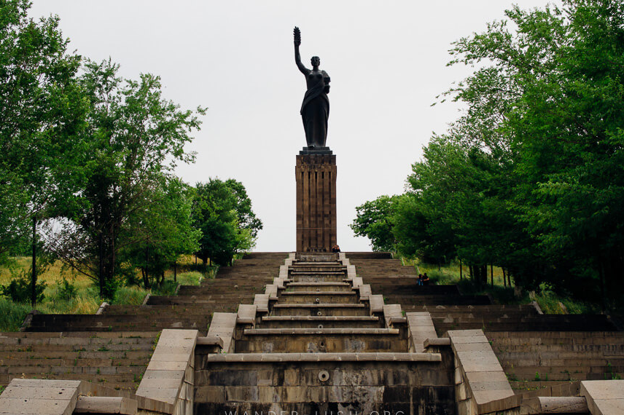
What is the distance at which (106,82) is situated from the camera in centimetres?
2450

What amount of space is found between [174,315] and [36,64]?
8.61 meters

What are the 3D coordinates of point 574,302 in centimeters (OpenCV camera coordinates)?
(834, 303, 1928)

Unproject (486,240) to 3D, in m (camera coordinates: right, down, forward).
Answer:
(5.77, 1.10, 20.04)

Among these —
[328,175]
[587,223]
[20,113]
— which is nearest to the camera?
[587,223]

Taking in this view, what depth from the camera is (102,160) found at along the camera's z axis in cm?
2203

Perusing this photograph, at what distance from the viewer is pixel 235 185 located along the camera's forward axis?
2654 inches

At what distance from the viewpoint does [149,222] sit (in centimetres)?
2345

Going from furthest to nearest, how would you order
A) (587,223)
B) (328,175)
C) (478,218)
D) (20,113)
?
(328,175), (478,218), (20,113), (587,223)

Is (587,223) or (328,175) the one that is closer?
(587,223)

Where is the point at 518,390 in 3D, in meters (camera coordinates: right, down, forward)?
(3.53, 3.13, 10.35)

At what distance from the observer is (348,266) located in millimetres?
24371

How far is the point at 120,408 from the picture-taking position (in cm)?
771

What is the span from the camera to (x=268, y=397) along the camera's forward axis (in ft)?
36.2

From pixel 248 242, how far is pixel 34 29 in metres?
20.4

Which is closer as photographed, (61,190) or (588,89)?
(588,89)

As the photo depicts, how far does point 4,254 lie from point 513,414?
16033 mm

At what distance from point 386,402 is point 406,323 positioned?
3.29 meters

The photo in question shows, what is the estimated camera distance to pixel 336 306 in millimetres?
16985

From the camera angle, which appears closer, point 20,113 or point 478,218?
point 20,113

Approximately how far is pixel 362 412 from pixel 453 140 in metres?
21.5

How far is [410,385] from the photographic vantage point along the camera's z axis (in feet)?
36.4

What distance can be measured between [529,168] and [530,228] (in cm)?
162
